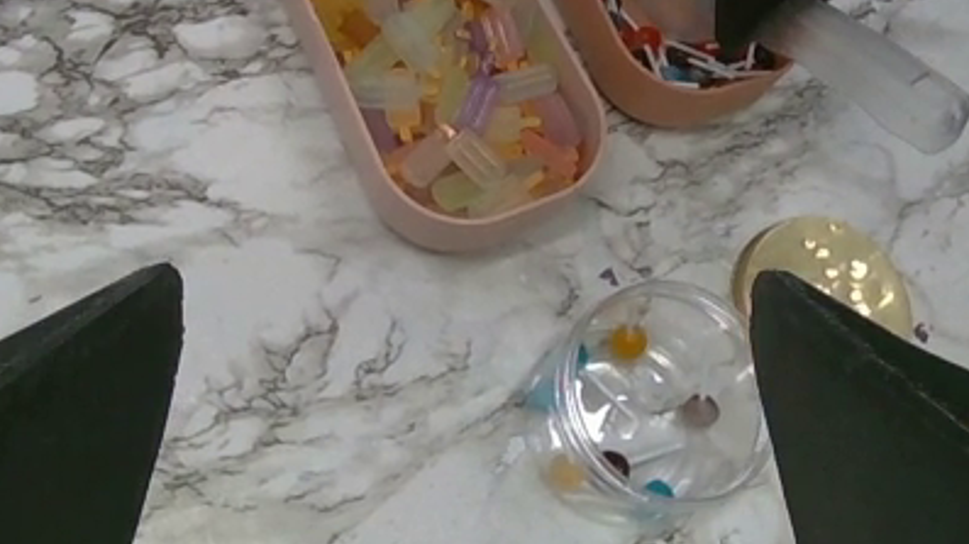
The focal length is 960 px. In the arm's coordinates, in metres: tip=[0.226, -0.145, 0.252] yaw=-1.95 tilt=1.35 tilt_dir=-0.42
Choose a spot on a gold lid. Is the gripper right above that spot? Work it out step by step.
Gold lid: at (828, 254)
Where the gripper would land: (356, 507)
Error right in the image ≈ 0.207 m
Error up in the image ≈ 0.116 m
Image right, in the arm's axes = (cos(yaw), sin(yaw)) = (cos(-1.95), sin(-1.95)) = (-0.370, -0.929)
Image up, in the arm's axes = (-sin(yaw), cos(yaw)) = (0.929, -0.370)
Move = error right * image right + error up * image up = 0.207 * (-0.370, -0.929) + 0.116 * (0.929, -0.370) = (0.031, -0.235) m
Target = tip + move = (0.226, -0.145) + (0.031, -0.235) = (0.257, -0.380) m
Distance to move = sqrt(0.031^2 + (-0.235)^2) = 0.237 m
Lined up (within 0.02 m)? 0.237 >= 0.02, so no
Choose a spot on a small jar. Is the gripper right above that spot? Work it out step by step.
Small jar: at (650, 425)
Where the gripper would land: (356, 507)
Error right in the image ≈ 0.118 m
Error up in the image ≈ 0.036 m
Image right, in the arm's axes = (cos(yaw), sin(yaw)) = (cos(-1.95), sin(-1.95)) = (-0.370, -0.929)
Image up, in the arm's axes = (-sin(yaw), cos(yaw)) = (0.929, -0.370)
Move = error right * image right + error up * image up = 0.118 * (-0.370, -0.929) + 0.036 * (0.929, -0.370) = (-0.010, -0.123) m
Target = tip + move = (0.226, -0.145) + (-0.010, -0.123) = (0.216, -0.268) m
Distance to move = sqrt((-0.010)^2 + (-0.123)^2) = 0.123 m
Lined up (within 0.02 m)? 0.123 >= 0.02, so no
